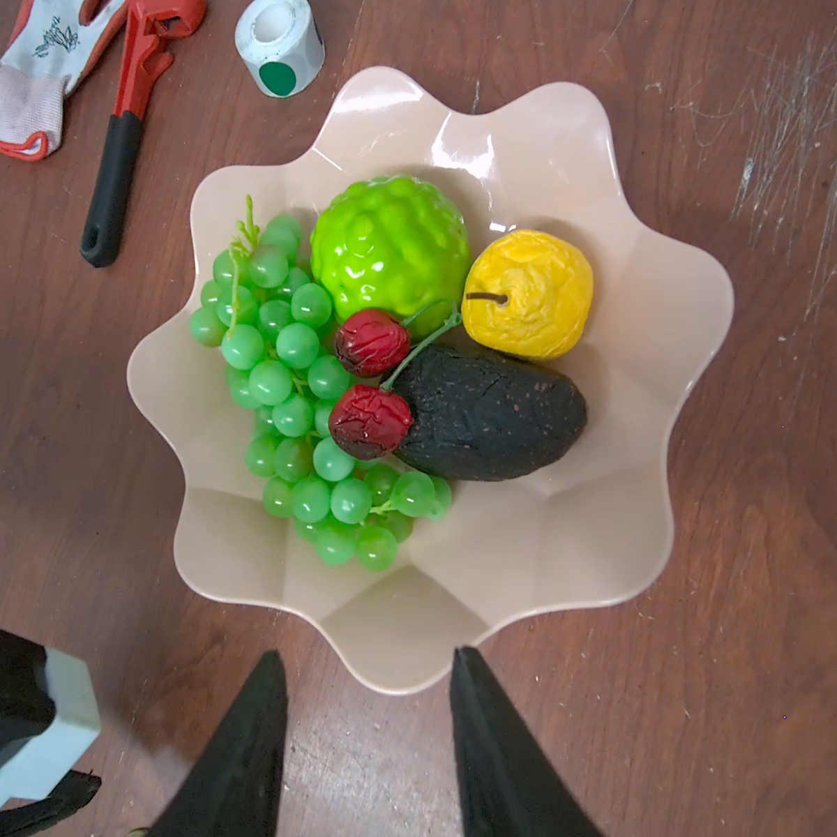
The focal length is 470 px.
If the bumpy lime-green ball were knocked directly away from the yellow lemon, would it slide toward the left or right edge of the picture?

left

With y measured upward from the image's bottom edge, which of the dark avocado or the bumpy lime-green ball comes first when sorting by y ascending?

the dark avocado

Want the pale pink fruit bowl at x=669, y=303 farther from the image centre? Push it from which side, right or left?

left

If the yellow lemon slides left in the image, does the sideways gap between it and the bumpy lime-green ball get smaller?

yes

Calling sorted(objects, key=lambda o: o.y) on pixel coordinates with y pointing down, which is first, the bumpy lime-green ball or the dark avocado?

the bumpy lime-green ball

